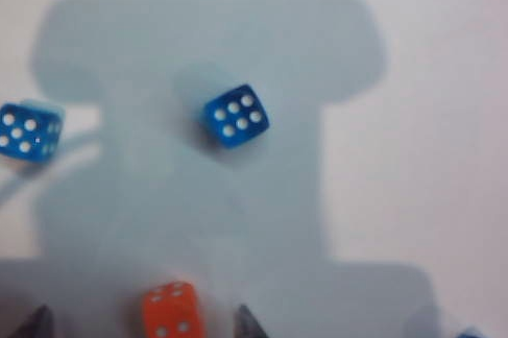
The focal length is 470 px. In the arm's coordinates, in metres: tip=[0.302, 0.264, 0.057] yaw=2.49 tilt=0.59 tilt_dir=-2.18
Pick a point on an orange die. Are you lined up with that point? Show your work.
Orange die: pixel (172, 314)
Going straight down, the gripper lands at: (152, 284)
Gap right in the image ≈ 0.005 m
Gap up in the image ≈ -0.005 m
Image right, in the arm's axes = (cos(yaw), sin(yaw)) = (cos(2.49), sin(2.49)) = (-0.795, 0.606)
Image up, in the arm's axes = (-sin(yaw), cos(yaw)) = (-0.606, -0.795)
Move = gap right * image right + gap up * image up = 0.005 * (-0.795, 0.606) + (-0.005) * (-0.606, -0.795) = (-0.001, 0.007) m
Target = tip + move = (0.302, 0.264) + (-0.001, 0.007) = (0.301, 0.271) m
Distance to move = sqrt((-0.001)^2 + 0.007^2) = 0.007 m
Lined up (within 0.02 m)? 0.007 < 0.02, so yes
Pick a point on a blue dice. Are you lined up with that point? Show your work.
Blue dice: pixel (235, 116)
Going straight down, the gripper lands at: (152, 284)
Gap right in the image ≈ 0.018 m
Gap up in the image ≈ 0.039 m
Image right, in the arm's axes = (cos(yaw), sin(yaw)) = (cos(2.49), sin(2.49)) = (-0.795, 0.606)
Image up, in the arm's axes = (-sin(yaw), cos(yaw)) = (-0.606, -0.795)
Move = gap right * image right + gap up * image up = 0.018 * (-0.795, 0.606) + 0.039 * (-0.606, -0.795) = (-0.038, -0.020) m
Target = tip + move = (0.302, 0.264) + (-0.038, -0.020) = (0.264, 0.244) m
Distance to move = sqrt((-0.038)^2 + (-0.020)^2) = 0.043 m
Lined up (within 0.02 m)? 0.043 >= 0.02, so no
